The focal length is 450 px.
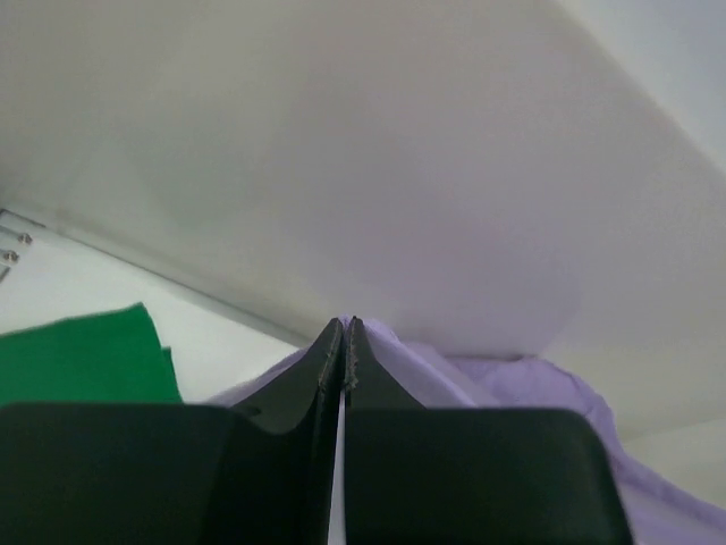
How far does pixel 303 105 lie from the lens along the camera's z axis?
381 millimetres

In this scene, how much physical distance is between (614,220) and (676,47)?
0.166 metres

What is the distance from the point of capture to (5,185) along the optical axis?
51.5 cm

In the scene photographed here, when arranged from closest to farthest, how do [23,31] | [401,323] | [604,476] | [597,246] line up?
[604,476] < [23,31] < [597,246] < [401,323]

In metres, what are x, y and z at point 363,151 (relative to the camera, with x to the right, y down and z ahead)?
(0.000, -0.116, 0.413)

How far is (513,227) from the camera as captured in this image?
467 mm

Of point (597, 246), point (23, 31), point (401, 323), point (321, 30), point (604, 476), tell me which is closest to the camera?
point (604, 476)

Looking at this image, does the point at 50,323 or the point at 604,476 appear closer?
the point at 604,476

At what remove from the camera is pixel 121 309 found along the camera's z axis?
0.535m

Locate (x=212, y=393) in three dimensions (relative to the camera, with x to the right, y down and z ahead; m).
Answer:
(-0.196, 0.152, 0.580)

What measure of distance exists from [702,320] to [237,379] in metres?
0.611

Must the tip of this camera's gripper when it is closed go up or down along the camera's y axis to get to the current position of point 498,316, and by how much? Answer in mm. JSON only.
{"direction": "down", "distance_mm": 37}

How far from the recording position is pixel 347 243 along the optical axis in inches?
20.54

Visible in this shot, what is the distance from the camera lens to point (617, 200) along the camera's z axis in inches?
16.60

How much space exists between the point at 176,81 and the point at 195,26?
0.184 ft

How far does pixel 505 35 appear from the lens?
12.52 inches

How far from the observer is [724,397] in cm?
72.7

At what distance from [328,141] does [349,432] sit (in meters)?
0.400

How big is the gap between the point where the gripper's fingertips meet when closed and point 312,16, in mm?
270

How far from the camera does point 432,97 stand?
1.182 ft

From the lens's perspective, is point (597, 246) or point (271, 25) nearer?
point (271, 25)

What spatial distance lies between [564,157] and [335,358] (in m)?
0.359

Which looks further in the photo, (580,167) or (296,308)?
(296,308)

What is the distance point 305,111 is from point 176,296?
351 millimetres

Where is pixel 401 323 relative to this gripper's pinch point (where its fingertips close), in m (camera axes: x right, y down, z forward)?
(0.062, 0.051, 0.506)

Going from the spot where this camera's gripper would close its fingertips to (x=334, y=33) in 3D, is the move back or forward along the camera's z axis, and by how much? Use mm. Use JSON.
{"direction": "forward", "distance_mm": 180}

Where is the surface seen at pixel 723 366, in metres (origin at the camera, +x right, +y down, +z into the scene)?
(0.527, 0.131, 0.645)
